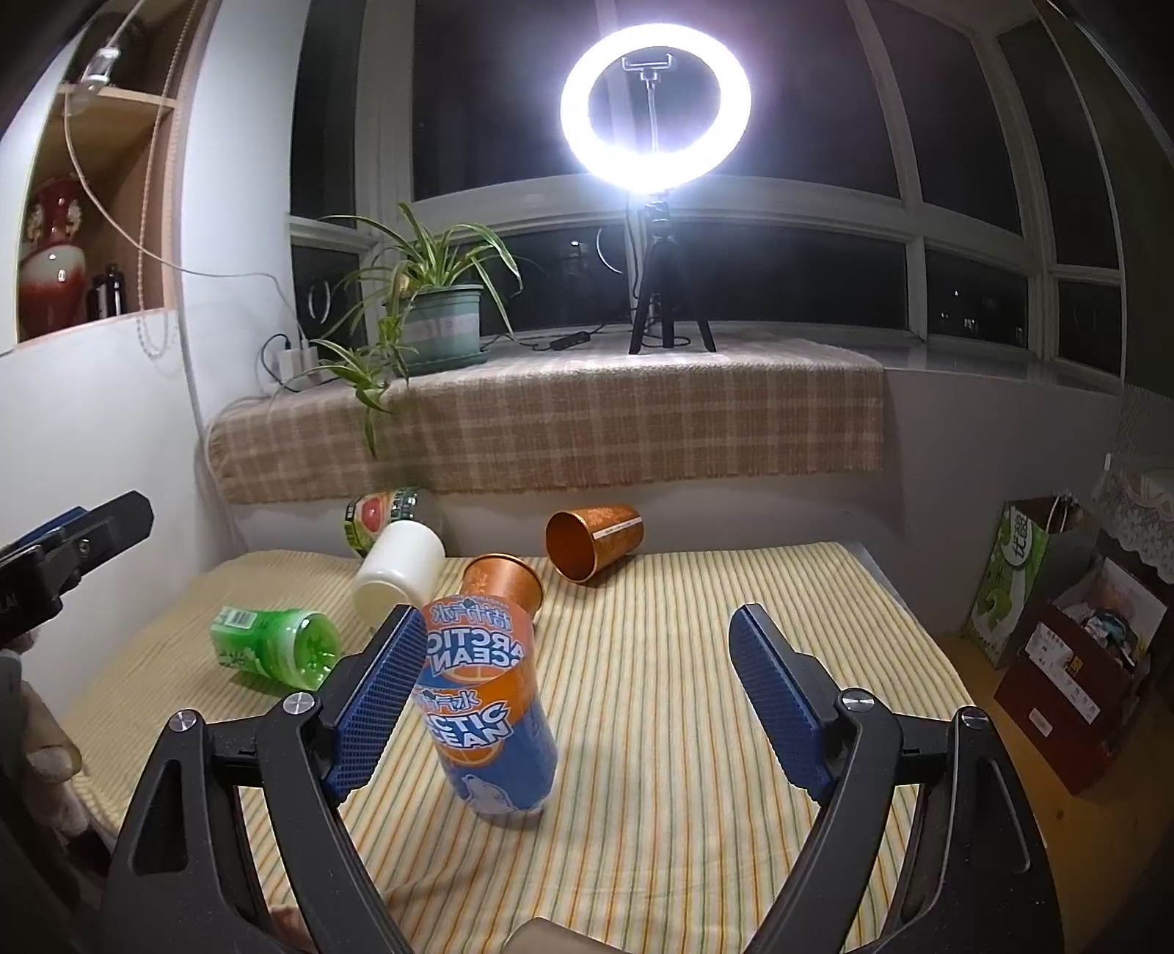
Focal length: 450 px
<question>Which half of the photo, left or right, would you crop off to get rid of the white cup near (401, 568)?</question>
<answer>Left</answer>
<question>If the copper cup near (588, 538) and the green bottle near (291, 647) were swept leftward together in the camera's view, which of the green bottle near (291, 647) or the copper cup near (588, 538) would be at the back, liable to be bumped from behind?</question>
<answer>The copper cup</answer>
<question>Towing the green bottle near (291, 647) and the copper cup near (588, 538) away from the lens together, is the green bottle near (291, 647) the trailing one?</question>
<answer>Yes</answer>
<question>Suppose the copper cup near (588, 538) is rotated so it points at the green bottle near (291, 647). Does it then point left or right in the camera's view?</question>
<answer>Left</answer>
